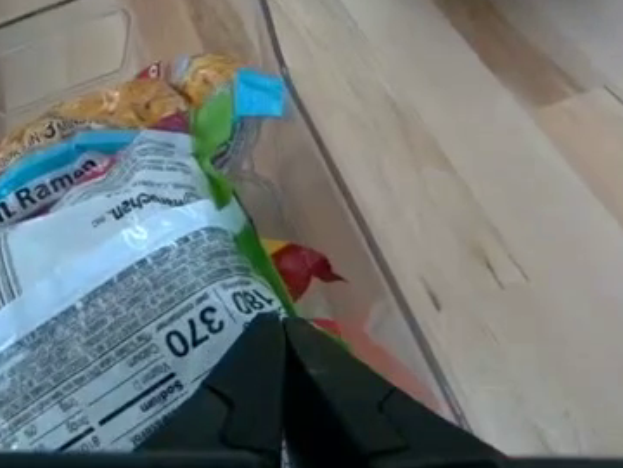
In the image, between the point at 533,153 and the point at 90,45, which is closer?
the point at 533,153

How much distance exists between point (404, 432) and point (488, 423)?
0.161 metres

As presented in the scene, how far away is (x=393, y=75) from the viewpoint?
0.309 meters

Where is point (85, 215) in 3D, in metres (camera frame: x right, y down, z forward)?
(-0.051, -0.004, 0.122)

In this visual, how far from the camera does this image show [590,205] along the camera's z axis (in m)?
0.254

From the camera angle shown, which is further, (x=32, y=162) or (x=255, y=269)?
(x=32, y=162)

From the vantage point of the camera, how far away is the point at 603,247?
24.3cm

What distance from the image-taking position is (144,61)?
13.38 inches

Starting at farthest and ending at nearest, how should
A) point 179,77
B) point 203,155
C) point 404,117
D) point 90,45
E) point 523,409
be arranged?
point 90,45 → point 404,117 → point 523,409 → point 179,77 → point 203,155

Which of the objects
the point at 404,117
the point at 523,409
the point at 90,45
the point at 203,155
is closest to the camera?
the point at 203,155

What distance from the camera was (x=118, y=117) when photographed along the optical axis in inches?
6.06

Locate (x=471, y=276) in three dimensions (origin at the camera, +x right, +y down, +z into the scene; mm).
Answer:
(64, 17, 241)

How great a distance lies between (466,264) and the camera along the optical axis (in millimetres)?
244

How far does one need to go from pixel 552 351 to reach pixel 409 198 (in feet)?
0.283

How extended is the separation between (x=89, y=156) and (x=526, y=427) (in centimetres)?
17.2

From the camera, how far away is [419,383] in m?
0.219

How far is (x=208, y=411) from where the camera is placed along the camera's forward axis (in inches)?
2.58

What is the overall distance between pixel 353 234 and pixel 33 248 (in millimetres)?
159

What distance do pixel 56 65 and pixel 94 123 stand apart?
238 millimetres

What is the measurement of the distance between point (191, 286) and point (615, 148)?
22.5 centimetres

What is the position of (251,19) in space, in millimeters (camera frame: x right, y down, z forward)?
(-38, -133, 349)

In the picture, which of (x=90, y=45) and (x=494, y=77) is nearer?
(x=494, y=77)

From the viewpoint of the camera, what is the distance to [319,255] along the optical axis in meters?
0.165
